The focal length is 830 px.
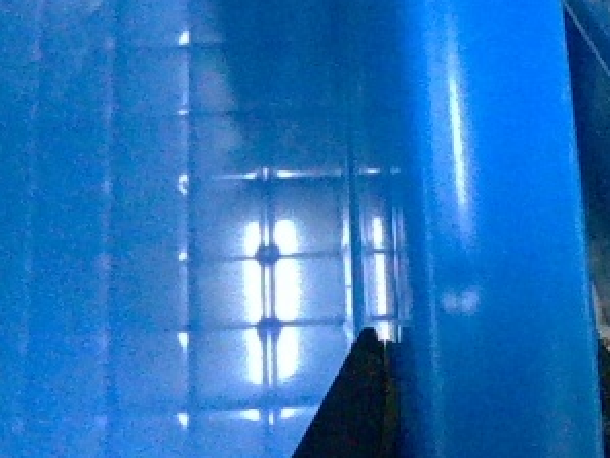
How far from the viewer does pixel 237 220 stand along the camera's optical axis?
24.0cm

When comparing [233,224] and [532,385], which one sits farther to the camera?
[233,224]

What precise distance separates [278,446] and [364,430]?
0.487ft

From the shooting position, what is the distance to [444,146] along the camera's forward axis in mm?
73

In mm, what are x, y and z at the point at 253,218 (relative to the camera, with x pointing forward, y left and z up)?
(240, 14, 3)

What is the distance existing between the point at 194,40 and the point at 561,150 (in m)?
0.192

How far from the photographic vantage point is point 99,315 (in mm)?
237

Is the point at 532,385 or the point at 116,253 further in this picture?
the point at 116,253

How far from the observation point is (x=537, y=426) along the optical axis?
0.230 ft

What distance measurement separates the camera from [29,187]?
243mm

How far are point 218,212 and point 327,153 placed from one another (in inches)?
1.45

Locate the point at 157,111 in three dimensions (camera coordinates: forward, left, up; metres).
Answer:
(0.246, 0.043, 0.035)

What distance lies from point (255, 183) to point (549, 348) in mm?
176

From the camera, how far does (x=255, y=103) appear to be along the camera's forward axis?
0.244 metres

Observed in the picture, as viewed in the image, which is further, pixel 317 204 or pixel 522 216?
pixel 317 204

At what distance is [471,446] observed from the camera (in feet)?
0.232

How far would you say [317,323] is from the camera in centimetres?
22.7

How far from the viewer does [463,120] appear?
74mm

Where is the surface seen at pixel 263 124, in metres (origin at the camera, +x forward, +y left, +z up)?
(0.243, 0.012, 0.031)

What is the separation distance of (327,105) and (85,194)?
7.3cm
